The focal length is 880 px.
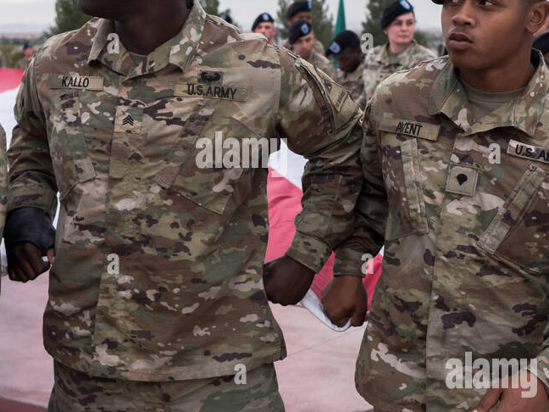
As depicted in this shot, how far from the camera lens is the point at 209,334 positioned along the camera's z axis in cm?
262

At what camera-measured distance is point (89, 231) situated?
263cm

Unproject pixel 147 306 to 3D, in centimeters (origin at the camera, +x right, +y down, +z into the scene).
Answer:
(-38, 30, 261)

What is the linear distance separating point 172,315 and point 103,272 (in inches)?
9.7

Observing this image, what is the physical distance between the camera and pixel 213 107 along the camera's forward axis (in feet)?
8.56

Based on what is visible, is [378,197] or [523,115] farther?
[378,197]

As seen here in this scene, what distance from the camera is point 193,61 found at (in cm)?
263

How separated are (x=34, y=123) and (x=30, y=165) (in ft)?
0.46

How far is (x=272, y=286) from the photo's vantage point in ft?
8.97

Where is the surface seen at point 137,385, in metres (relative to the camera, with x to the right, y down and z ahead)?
(-0.41, 0.53, 2.63)

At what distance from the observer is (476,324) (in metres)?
2.37

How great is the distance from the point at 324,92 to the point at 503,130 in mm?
603

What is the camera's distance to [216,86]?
261 centimetres

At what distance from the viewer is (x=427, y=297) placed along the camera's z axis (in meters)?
2.40

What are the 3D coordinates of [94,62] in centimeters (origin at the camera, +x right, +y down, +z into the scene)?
(-55, -44, 266)

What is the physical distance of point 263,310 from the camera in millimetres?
2689

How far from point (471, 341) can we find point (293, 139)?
81cm

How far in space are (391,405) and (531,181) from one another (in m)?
0.71

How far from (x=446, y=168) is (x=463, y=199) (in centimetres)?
10
